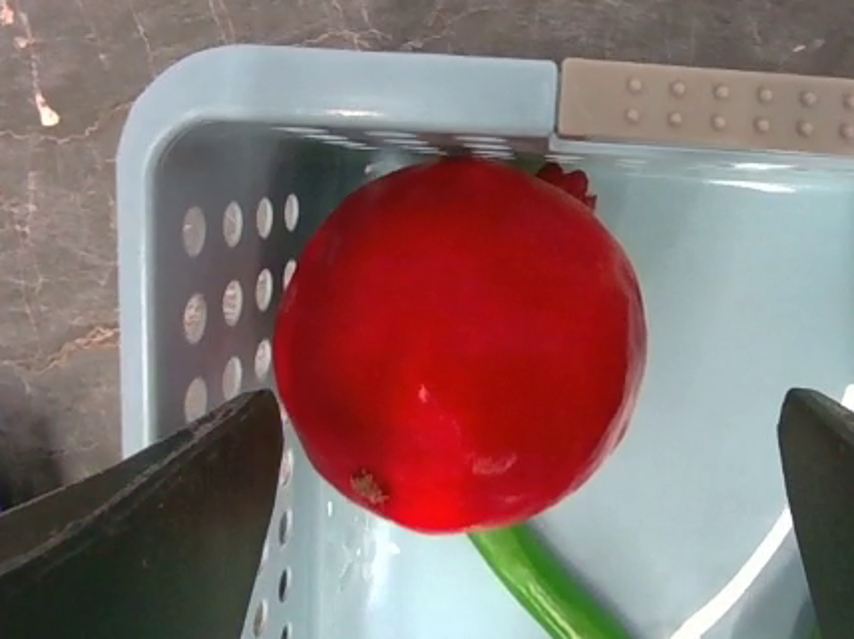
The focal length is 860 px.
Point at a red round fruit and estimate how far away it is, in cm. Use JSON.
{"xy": [460, 325], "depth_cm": 14.5}
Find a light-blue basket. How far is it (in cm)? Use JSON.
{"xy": [853, 219], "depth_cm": 20.9}
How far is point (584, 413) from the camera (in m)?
0.154
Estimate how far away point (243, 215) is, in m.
0.163
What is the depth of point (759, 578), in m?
0.226
